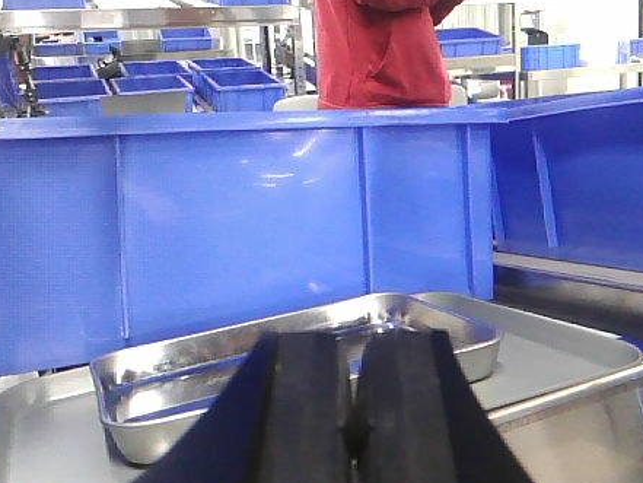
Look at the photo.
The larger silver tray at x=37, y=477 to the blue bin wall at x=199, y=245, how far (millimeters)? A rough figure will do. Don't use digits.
Two hundred sixteen millimetres
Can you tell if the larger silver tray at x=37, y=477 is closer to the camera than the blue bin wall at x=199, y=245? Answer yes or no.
Yes
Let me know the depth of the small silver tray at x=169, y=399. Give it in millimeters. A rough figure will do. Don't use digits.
Four hundred seventy-five millimetres
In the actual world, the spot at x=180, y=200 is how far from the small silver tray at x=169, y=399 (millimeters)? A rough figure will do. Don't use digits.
One hundred fifty-three millimetres
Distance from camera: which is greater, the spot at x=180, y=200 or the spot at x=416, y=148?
The spot at x=416, y=148
